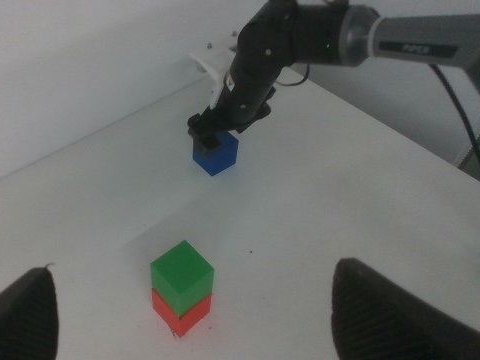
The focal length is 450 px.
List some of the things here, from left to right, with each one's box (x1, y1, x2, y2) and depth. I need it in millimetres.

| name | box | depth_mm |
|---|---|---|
| green cube | [151, 240, 214, 317] | 472 |
| red cube | [152, 289, 212, 337] | 521 |

